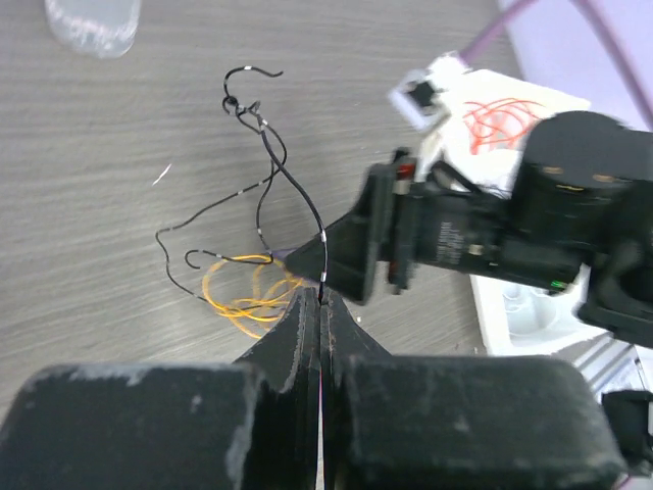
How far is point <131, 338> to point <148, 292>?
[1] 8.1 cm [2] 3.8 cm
[2]
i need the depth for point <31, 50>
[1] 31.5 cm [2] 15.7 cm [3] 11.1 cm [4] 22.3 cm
[1]
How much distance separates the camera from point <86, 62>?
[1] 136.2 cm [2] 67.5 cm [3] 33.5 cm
[3]
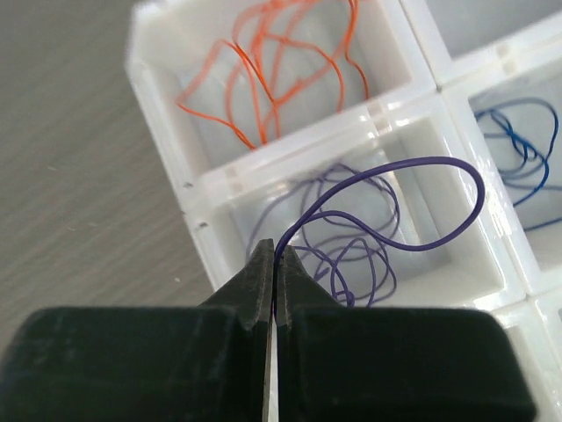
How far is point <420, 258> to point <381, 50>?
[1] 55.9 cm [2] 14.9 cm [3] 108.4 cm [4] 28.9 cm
[2]
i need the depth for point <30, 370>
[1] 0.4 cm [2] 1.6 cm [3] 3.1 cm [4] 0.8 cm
[3]
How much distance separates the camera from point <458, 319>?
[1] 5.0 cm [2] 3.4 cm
[2]
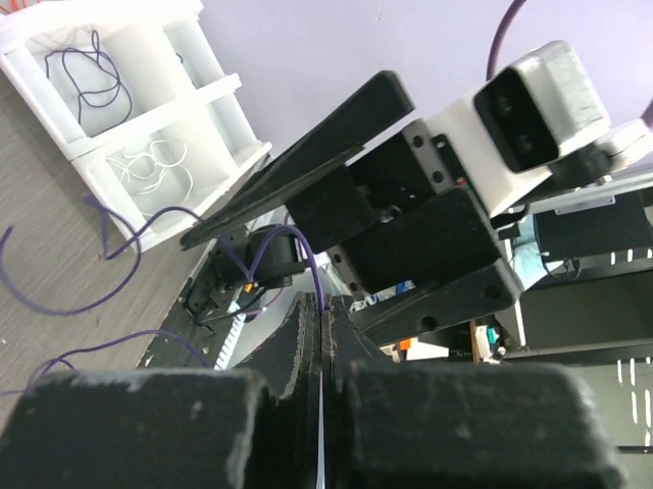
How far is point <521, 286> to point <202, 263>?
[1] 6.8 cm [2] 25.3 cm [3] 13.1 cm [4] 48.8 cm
[4]
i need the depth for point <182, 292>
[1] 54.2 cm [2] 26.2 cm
[1]
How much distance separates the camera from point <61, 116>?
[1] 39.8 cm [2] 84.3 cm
[1]
